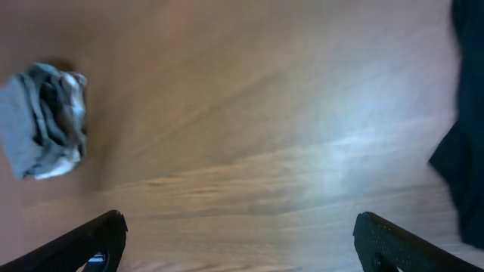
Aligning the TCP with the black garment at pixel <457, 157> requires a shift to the right.
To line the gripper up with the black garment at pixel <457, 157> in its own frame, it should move 22.6 centimeters to the right and 5.5 centimeters down.
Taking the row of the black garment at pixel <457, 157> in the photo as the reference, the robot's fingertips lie below it.
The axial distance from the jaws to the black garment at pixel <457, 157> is 15.0 centimeters.
